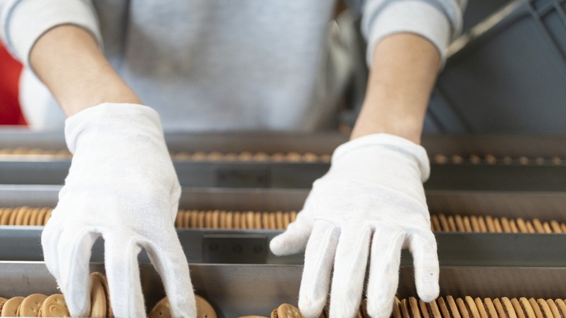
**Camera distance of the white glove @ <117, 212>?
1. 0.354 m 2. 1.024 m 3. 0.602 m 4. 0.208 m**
3.

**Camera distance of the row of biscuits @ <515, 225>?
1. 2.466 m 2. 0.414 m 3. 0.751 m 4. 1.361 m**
3.

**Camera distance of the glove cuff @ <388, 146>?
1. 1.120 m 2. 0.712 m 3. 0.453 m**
2.

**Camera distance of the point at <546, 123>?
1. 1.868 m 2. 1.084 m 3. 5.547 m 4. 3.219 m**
2.

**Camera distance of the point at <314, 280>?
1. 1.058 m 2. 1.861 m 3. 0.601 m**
3.

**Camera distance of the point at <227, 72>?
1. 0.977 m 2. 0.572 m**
1.

